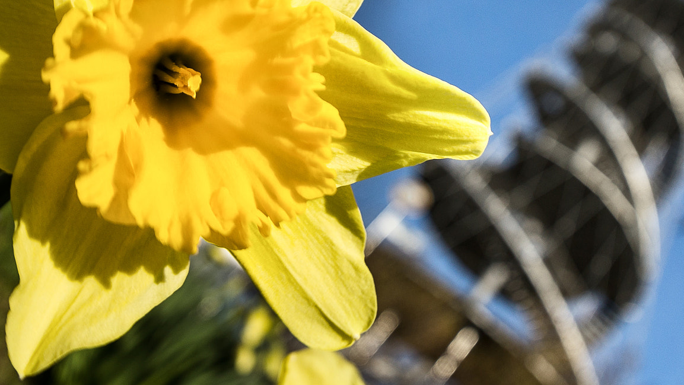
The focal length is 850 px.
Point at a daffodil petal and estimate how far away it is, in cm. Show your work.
Pixel: (75, 258)
Edges: (52, 116), (88, 346)
Size in the image = sqrt((88 - 52)^2 + (346 - 116)^2) = 233 px
Physical size ≈ 3.6 cm
Distance from the camera = focal length * physical size / size in the image = 850 * 3.6 / 233 = 13.1 cm
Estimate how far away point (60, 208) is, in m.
0.13
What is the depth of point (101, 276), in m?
0.13
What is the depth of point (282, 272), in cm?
14.3
